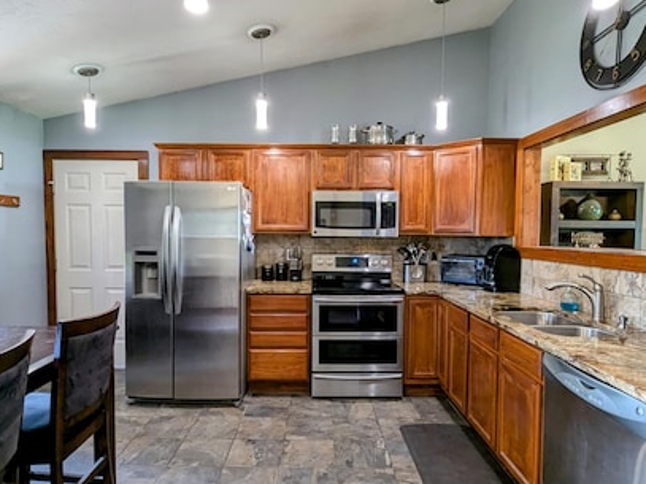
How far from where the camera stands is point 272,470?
2436 mm

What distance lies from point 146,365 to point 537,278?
3.14 meters

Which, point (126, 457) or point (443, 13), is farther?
point (443, 13)

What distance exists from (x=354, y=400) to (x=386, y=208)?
5.54 feet

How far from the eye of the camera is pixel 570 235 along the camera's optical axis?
3.15 m

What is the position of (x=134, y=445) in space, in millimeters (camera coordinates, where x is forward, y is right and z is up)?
(2697, -1244, -1335)

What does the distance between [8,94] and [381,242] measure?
11.5 feet

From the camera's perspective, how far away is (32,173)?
3.99 metres

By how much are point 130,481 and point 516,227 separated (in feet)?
11.0

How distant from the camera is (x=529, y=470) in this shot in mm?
2045

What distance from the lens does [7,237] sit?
3.67 m

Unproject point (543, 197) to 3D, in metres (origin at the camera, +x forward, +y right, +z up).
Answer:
(3.36, 1.71, 0.34)

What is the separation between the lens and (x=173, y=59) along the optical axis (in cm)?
340

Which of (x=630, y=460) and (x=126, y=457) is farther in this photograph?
(x=126, y=457)

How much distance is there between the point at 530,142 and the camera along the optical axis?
3.37m

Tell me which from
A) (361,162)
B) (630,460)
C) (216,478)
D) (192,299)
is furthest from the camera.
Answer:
(361,162)

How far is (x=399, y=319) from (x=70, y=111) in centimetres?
367

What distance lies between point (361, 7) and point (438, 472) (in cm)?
320

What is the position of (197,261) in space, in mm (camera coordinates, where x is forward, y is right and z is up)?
(3306, -998, -153)

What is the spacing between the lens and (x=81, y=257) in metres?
4.14

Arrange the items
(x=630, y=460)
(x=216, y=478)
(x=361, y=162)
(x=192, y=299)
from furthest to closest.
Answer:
(x=361, y=162), (x=192, y=299), (x=216, y=478), (x=630, y=460)

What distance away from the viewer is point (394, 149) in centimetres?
393

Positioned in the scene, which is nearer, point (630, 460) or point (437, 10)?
point (630, 460)
